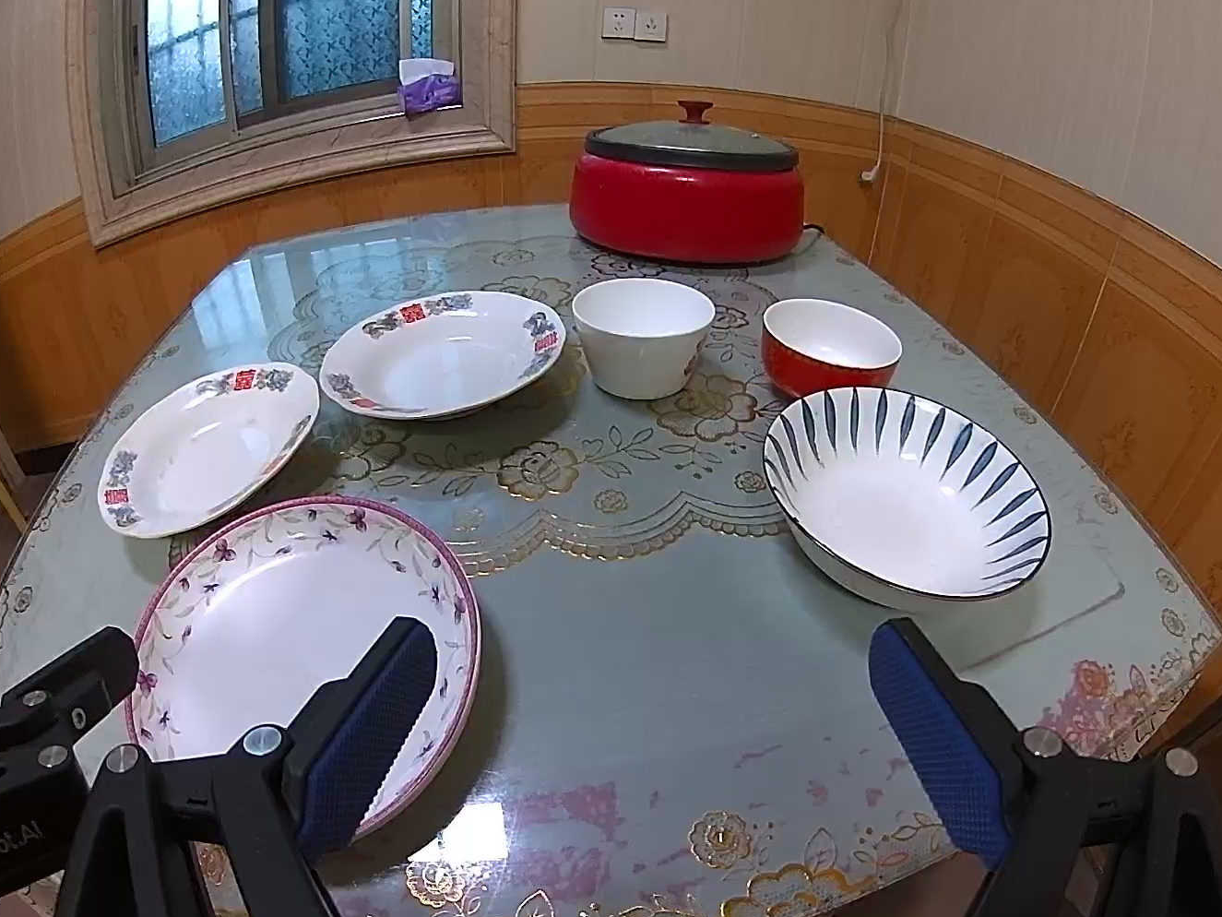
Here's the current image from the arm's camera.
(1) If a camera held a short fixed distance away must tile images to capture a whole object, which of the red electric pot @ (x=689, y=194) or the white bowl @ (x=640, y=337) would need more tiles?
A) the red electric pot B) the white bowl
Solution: A
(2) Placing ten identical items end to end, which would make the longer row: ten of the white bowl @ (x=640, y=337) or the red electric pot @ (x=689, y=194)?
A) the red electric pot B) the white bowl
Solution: A
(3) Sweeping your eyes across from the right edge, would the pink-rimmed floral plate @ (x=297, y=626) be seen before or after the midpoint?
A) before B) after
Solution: B
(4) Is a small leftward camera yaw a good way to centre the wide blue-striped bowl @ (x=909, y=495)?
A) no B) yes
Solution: A
